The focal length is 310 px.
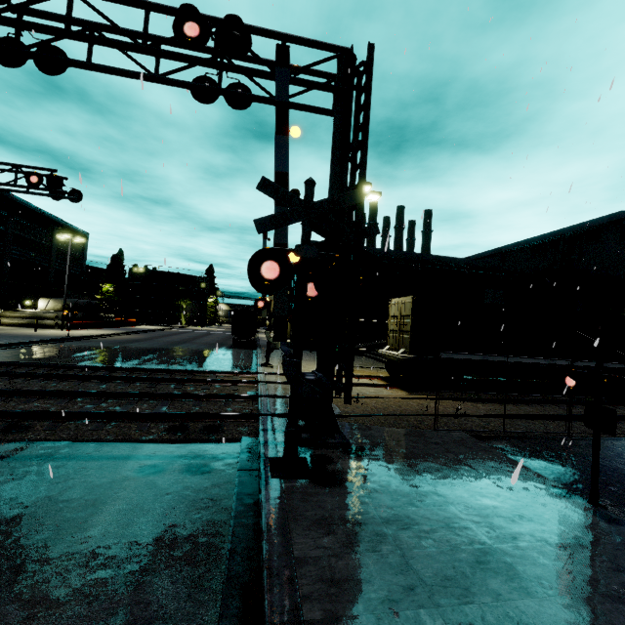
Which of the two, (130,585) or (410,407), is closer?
(130,585)

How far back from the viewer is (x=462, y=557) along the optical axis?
3.63 meters

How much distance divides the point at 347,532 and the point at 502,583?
1.69 metres

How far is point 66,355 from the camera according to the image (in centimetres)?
1794

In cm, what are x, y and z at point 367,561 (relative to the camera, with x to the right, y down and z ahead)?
(61, 276, 347)

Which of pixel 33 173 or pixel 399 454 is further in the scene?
pixel 33 173

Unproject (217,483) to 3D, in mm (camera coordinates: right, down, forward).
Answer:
(-1628, 2931, 5344)

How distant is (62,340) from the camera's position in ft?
81.7

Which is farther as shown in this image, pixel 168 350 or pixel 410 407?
pixel 168 350

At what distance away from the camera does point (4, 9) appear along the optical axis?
19.2 feet

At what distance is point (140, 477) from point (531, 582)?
5691 millimetres

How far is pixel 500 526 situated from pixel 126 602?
4548 mm

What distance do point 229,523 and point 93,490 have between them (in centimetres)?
236

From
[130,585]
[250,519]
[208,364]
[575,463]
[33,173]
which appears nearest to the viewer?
[130,585]

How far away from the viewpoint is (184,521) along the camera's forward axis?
430cm

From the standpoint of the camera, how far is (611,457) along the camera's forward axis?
7656mm

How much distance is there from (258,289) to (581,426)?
428 inches

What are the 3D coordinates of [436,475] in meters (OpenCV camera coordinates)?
(2.24, 2.95, 5.67)

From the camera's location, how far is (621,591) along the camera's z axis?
3.29m

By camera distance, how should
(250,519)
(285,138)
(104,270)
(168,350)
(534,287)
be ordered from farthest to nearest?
(104,270) > (534,287) > (168,350) > (285,138) > (250,519)

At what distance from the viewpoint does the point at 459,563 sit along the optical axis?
11.6 ft

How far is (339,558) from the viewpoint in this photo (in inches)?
137

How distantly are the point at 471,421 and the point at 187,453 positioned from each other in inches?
301
